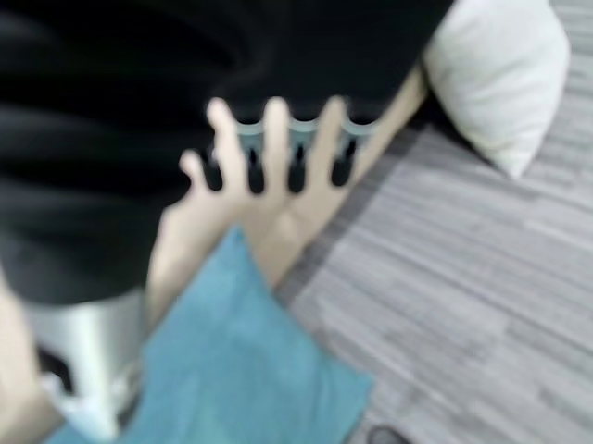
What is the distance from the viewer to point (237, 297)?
0.319 meters

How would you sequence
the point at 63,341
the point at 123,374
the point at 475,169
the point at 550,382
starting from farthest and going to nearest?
the point at 475,169 > the point at 550,382 > the point at 123,374 > the point at 63,341

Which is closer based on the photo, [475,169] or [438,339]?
[438,339]

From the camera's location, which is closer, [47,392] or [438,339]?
[47,392]

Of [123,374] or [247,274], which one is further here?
[247,274]

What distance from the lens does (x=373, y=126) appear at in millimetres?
109

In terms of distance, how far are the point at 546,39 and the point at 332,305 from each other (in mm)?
629

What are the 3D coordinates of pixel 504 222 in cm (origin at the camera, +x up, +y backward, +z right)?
(2.6, -55.6, 42.0)

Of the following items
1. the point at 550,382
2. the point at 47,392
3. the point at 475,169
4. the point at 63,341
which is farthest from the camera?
the point at 475,169

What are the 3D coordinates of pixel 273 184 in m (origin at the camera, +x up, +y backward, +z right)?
(0.075, -0.421, -0.013)

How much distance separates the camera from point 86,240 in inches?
2.51

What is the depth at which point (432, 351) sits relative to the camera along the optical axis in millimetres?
477

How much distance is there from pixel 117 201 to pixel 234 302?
269mm

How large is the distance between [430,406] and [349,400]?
0.131m

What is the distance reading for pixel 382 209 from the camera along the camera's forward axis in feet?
2.093

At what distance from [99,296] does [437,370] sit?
0.523 metres

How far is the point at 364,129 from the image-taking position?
0.111 meters

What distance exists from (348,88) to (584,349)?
0.594 meters

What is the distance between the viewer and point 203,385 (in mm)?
281

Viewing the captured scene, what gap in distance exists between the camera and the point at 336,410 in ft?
1.288

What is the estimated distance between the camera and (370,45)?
0.213 feet

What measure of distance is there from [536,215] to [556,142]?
193 mm

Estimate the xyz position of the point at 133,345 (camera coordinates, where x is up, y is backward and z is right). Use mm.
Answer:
(-38, -101, -51)
